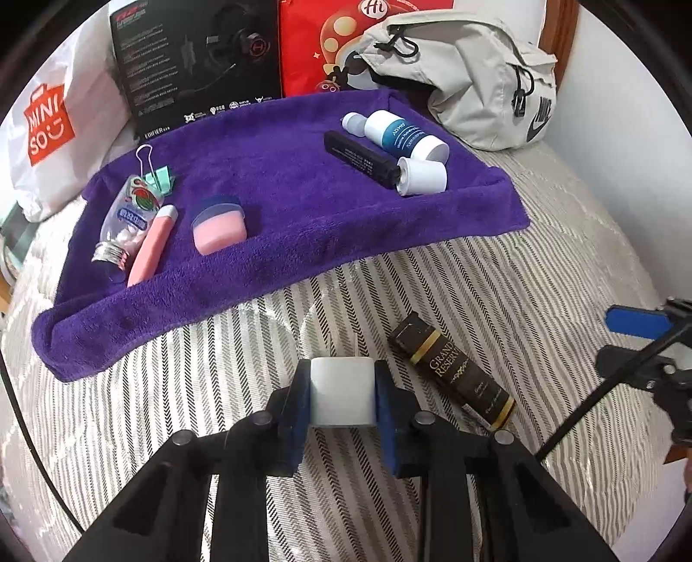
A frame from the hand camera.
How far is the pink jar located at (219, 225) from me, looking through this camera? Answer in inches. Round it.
That's 6 in.
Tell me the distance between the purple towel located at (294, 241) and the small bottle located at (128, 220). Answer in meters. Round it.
About 0.13 m apart.
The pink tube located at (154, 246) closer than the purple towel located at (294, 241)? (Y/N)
N
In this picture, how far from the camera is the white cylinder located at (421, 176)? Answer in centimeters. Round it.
I'd say 17 cm.
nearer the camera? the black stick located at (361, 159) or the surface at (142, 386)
The surface at (142, 386) is closer.
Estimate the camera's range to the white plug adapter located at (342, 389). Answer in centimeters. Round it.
Maybe 10 cm.
